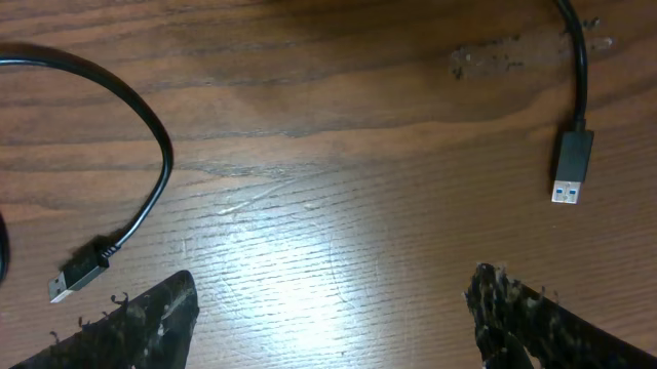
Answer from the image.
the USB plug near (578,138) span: 3.8 centimetres
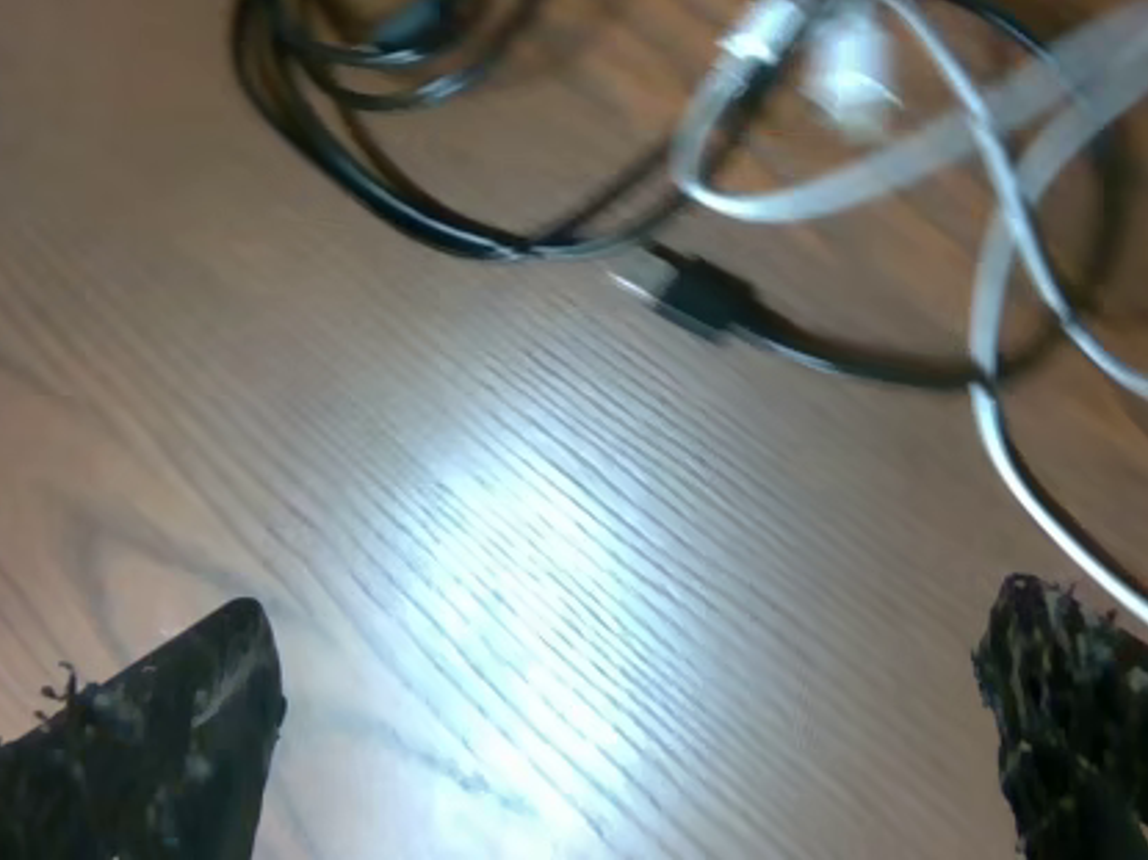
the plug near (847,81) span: 3.3 centimetres
